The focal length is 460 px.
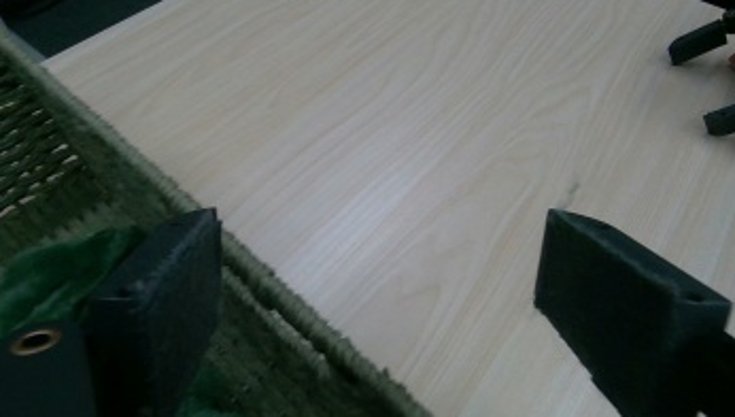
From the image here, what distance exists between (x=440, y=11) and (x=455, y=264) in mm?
278

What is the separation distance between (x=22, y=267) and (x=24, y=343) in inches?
8.40

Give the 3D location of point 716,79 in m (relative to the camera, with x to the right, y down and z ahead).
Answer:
(0.308, -0.114, 0.424)

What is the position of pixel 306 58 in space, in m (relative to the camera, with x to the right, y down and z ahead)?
(-0.053, -0.129, 0.395)

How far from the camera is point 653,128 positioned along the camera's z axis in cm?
38.0

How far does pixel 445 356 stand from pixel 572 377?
0.231 ft

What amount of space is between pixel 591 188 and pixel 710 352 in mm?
291

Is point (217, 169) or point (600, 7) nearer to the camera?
point (217, 169)

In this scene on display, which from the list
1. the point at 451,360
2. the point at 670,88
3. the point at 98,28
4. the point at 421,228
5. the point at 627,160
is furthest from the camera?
the point at 98,28

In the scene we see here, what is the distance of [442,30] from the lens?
17.10 inches

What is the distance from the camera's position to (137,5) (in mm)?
1525

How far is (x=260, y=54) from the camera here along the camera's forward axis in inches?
15.52

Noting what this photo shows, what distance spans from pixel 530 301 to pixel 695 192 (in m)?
0.167

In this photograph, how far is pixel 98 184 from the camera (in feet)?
0.962

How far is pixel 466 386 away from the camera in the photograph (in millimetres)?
251

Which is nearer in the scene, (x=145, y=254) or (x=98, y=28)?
(x=145, y=254)

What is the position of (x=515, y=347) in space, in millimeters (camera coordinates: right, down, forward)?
(83, 79, 265)

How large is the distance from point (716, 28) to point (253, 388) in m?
0.460

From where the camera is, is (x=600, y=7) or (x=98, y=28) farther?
(x=98, y=28)

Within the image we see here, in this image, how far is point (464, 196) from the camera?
12.73 inches

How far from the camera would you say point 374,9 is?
0.446 meters

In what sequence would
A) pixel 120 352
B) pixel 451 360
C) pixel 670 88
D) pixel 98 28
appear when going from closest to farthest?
1. pixel 120 352
2. pixel 451 360
3. pixel 670 88
4. pixel 98 28

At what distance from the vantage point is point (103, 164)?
0.224m
